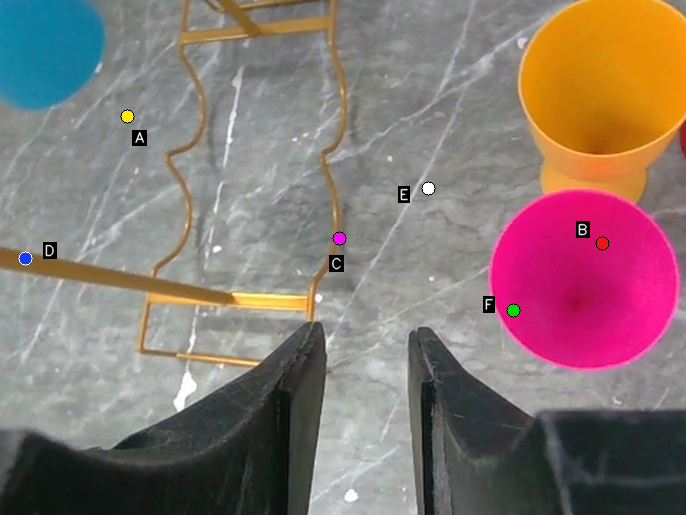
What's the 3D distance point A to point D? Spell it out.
fourteen inches
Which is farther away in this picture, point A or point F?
point A
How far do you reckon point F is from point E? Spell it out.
eight inches
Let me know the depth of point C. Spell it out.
nineteen inches
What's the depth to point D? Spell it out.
eleven inches
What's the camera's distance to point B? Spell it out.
eleven inches
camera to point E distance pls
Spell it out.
eighteen inches
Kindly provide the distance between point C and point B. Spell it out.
nine inches
